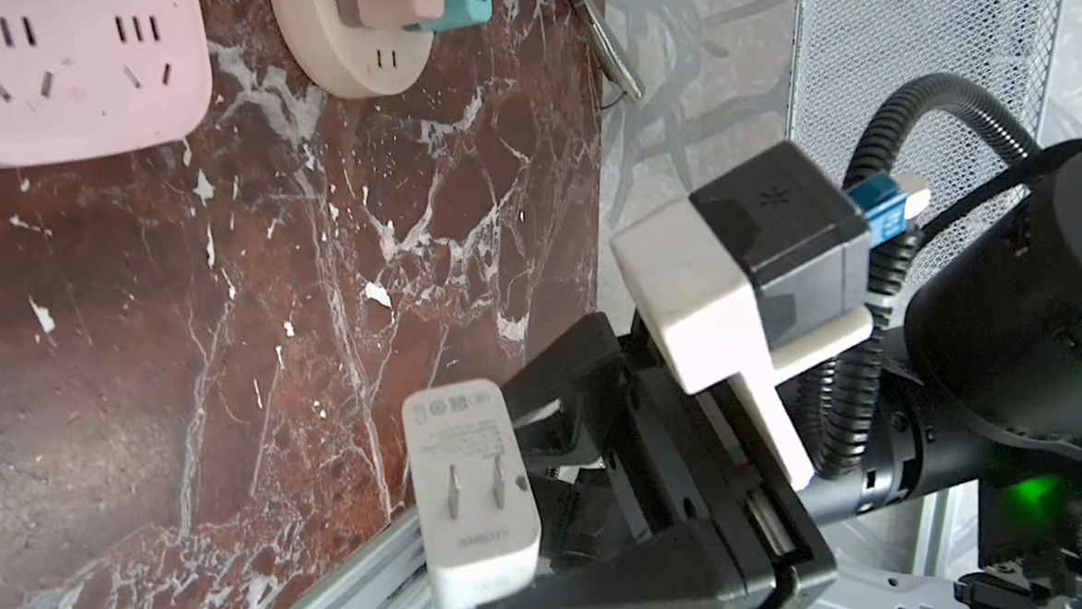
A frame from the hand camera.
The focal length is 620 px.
The physical width of the white charger comes out to 3.1 cm.
The camera depth at the pink socket block at (66, 70) is 19.9 cm.
